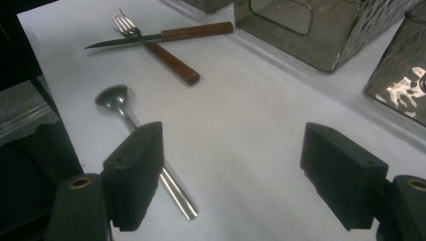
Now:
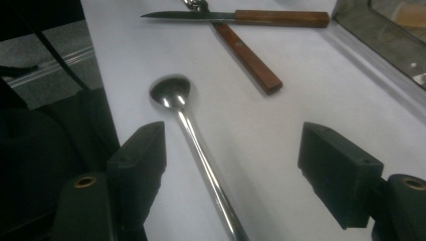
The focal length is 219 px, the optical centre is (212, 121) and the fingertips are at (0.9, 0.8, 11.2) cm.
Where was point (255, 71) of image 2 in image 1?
[179, 71]
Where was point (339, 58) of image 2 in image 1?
[242, 51]
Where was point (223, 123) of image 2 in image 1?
[156, 111]
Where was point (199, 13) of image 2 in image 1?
[133, 38]
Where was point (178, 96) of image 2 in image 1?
[117, 98]
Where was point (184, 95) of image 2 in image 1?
[122, 96]
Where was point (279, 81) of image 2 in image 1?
[196, 73]
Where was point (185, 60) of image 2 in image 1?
[124, 74]
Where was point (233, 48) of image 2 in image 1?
[162, 58]
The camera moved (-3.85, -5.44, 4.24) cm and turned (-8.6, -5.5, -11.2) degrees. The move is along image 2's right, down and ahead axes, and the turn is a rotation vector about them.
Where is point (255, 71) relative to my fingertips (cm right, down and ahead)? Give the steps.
In image 1: (179, 71)
Lens distortion: small
With the camera's turn undone = (179, 71) rotated by (8.6, 5.5, 11.2) degrees = (213, 32)
Shift in x = 213 − 255 = -42 px
Pixels from centre = 213 − 212 = 1 px
Depth = (focal length × move right − pixels from centre × move ahead) ÷ shift = (219 × (-3.85) − 1 × 4.24) ÷ (-42) = (-843.15 − 4.24) ÷ (-42) = -847.39 ÷ (-42) = 20.2 cm
Right of the camera = (x − centre x) × depth ÷ focal length = (255 − 212) × 20.2 ÷ 219 = 4.0 cm
Down from the camera = (y − centre y) × depth ÷ focal length = (71 − 121) × 20.2 ÷ 219 = -4.6 cm
From the fingertips = (right, down, depth) − fingertips = (4.0, -4.6, 20.2) − (0.9, 0.8, 11.2) = (3.1, -5.4, 9.0) cm
Between the fingers? no
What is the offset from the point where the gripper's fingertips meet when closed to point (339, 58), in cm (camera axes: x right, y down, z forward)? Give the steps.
In image 1: (242, 51)
Lens distortion: small
With the camera's turn undone = (242, 51) rotated by (8.6, 5.5, 11.2) degrees = (284, 21)
Shift in x = 284 − 339 = -55 px
Pixels from centre = 284 − 212 = 72 px
Depth = (focal length × move right − pixels from centre × move ahead) ÷ shift = (219 × (-3.85) − 72 × 4.24) ÷ (-55) = (-843.15 − 305.28) ÷ (-55) = -1148.43 ÷ (-55) = 20.9 cm
Right of the camera = (x − centre x) × depth ÷ focal length = (339 − 212) × 20.9 ÷ 219 = 12.1 cm
Down from the camera = (y − centre y) × depth ÷ focal length = (58 − 121) × 20.9 ÷ 219 = -6.0 cm
From the fingertips = (right, down, depth) − fingertips = (12.1, -6.0, 20.9) − (0.9, 0.8, 11.2) = (11.2, -6.8, 9.7) cm
Between the fingers? no
